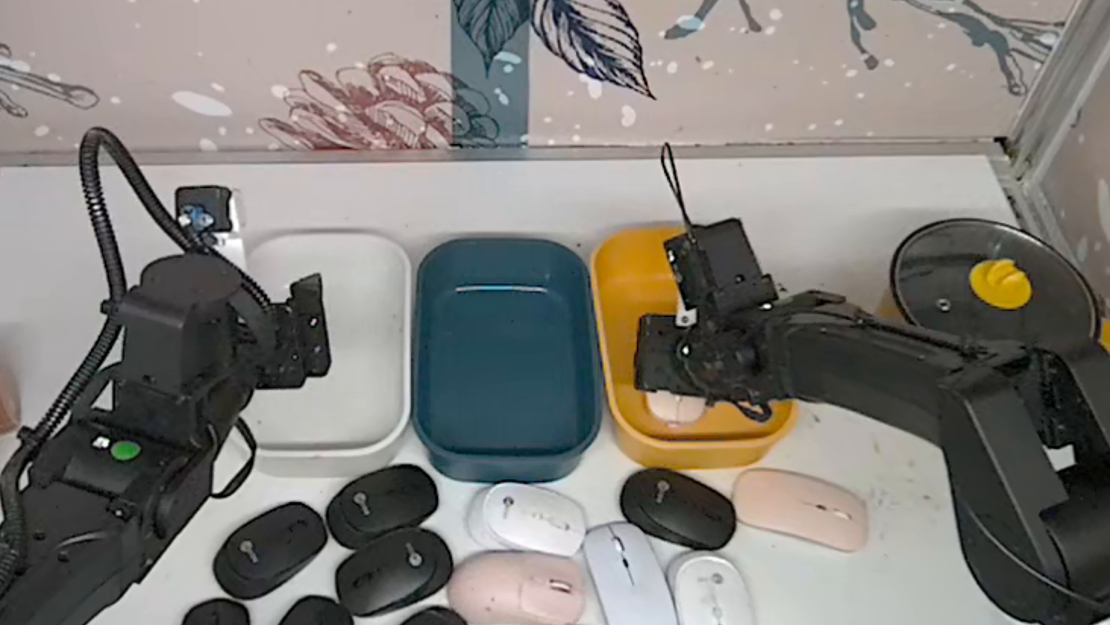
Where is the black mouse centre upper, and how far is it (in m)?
(398, 569), 0.896 m
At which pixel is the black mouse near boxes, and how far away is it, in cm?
(660, 502), 92.8 cm
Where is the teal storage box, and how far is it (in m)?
(505, 334), 1.076 m
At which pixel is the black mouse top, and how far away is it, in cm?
(382, 502), 94.0 cm
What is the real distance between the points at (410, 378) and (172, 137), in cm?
46.3
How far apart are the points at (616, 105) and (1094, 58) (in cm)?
49.0
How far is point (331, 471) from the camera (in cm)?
97.0
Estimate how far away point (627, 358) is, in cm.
98.2
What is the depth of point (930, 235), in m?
0.994
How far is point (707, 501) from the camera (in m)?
0.950
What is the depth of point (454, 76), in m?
1.210
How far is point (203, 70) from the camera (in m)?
1.195
